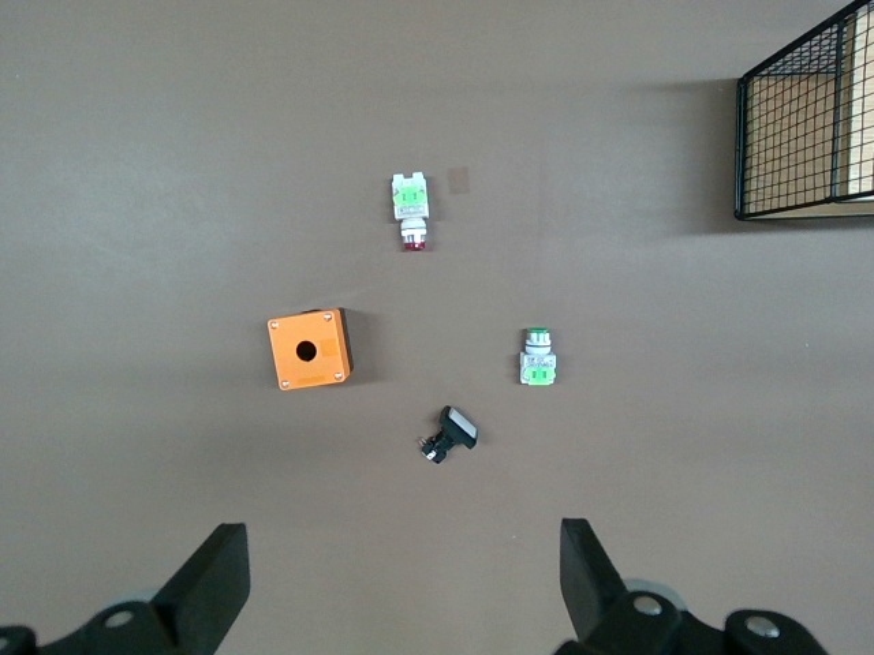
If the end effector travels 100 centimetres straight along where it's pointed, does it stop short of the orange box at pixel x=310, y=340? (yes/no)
no
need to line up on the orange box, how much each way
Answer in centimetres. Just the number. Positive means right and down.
-12.8, -2.0
